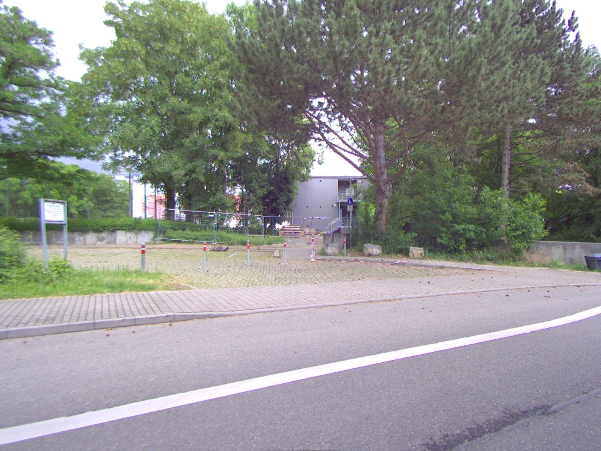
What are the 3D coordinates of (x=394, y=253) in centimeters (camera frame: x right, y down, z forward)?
(435, 121, 1687)

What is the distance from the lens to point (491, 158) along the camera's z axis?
32.9 m

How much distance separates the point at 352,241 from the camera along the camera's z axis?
20814 millimetres

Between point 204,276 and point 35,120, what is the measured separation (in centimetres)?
1708

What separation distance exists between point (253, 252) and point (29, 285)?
1038 cm

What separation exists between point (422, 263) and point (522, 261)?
4451mm

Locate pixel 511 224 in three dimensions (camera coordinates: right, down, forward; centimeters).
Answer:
(898, -3, 1549)

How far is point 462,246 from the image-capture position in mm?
17822

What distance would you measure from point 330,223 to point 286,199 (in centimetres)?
1041

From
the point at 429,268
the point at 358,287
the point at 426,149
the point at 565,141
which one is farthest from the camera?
the point at 426,149

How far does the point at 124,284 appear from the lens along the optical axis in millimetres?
8576

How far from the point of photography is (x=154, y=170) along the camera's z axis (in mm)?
23168

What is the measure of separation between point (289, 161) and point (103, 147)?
69.8 feet

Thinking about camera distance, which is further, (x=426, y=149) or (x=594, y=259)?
(x=426, y=149)

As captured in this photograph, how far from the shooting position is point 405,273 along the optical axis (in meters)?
12.1

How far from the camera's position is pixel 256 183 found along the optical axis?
3366 centimetres

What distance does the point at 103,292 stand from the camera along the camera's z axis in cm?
786

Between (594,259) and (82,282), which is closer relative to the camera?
(82,282)

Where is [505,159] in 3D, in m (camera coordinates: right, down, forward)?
(14.06, -4.37, 24.94)

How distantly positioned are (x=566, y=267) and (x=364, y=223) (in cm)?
860

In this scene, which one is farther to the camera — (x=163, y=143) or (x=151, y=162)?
(x=163, y=143)

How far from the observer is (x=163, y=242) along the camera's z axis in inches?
890

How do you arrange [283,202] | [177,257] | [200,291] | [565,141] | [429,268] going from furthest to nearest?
[283,202], [565,141], [177,257], [429,268], [200,291]
